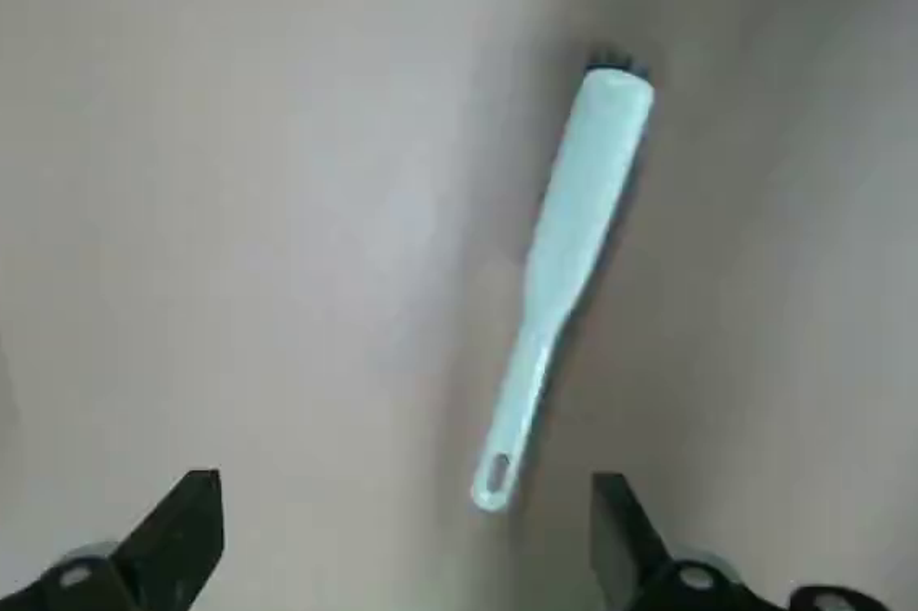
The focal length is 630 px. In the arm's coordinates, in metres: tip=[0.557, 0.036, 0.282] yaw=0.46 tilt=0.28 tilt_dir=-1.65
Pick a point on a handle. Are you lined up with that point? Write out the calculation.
Handle: pixel (493, 487)
Where the gripper would land: (500, 204)
Gap right in the picture ≈ 0.006 m
Gap up in the picture ≈ -0.165 m
Picture right, in the arm's axes = (cos(yaw), sin(yaw)) = (cos(0.46), sin(0.46)) = (0.896, 0.444)
Picture up, in the arm's axes = (-sin(yaw), cos(yaw)) = (-0.444, 0.896)
Move = gap right * picture right + gap up * picture up = 0.006 * (0.896, 0.444) + (-0.165) * (-0.444, 0.896) = (0.079, -0.145) m
New position = tip + move = (0.557, 0.036) + (0.079, -0.145) = (0.636, -0.109) m
Distance to move = sqrt(0.079^2 + (-0.145)^2) = 0.165 m
Lined up (within 0.02 m)? 0.165 >= 0.02, so no
